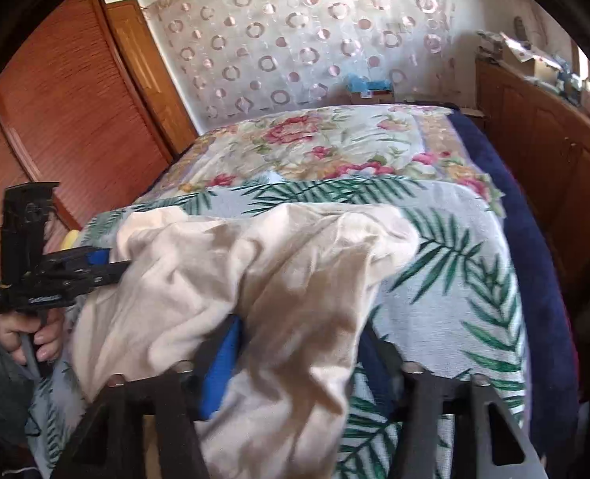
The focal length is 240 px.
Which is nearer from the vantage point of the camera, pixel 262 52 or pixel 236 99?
pixel 262 52

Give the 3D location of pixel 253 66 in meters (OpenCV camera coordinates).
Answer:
(-0.327, -1.387, 1.587)

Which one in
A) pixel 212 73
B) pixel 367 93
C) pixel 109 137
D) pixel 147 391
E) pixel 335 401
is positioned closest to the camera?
pixel 147 391

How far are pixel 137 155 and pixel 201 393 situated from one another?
132.4cm

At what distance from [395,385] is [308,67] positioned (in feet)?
6.578

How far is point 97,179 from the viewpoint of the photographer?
80.6 cm

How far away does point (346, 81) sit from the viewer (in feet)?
5.108

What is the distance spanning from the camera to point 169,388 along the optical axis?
0.062 metres

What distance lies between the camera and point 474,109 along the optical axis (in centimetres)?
133.9

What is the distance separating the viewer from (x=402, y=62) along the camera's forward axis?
1.308m

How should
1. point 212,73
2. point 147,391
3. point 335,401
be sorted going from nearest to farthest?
1. point 147,391
2. point 335,401
3. point 212,73

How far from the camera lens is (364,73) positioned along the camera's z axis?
4.823 ft

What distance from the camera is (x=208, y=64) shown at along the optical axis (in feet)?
5.192

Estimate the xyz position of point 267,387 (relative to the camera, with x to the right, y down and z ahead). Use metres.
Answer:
(-0.013, 0.067, 0.097)

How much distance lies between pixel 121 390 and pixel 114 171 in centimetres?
121.0

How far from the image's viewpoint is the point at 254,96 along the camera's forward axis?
1807 mm

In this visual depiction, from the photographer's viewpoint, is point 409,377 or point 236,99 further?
point 236,99

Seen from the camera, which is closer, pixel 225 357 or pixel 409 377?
pixel 409 377

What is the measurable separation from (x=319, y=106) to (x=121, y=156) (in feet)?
4.883

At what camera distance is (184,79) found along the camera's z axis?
1705mm

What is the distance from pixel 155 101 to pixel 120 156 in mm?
1030

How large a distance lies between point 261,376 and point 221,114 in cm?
233.6

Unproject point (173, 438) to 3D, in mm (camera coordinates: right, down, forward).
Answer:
(-32, 50, 41)
